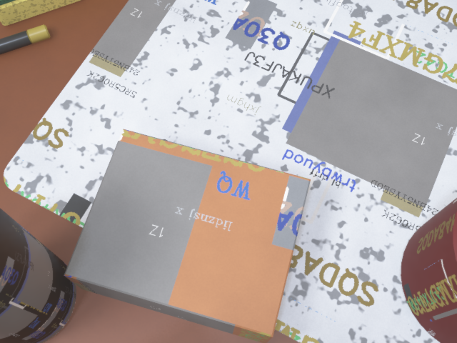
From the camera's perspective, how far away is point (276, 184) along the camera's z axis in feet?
0.934

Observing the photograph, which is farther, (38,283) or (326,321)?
(326,321)

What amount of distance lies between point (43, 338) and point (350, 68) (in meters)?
0.253

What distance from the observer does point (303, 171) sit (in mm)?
332

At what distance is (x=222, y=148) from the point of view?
1.105 feet

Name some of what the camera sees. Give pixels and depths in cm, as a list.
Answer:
- box (191,235): 27.3 cm

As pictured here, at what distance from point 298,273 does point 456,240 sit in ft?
0.323

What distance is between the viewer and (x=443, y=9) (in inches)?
15.04

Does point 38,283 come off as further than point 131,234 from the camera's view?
No

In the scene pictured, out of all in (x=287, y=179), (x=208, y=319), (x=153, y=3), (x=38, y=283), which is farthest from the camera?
(x=153, y=3)

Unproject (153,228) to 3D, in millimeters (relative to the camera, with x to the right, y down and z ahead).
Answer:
(-39, 29, 274)

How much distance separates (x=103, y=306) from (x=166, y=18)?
199 mm

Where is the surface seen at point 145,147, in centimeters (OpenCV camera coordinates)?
(-4.5, -1.3, 29.1)

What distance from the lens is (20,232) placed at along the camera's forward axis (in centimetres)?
22.0

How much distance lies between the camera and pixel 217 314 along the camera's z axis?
0.258 m

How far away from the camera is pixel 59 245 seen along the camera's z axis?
311mm

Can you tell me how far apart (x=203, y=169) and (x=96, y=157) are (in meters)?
0.083

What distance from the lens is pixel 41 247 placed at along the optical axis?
9.86 inches
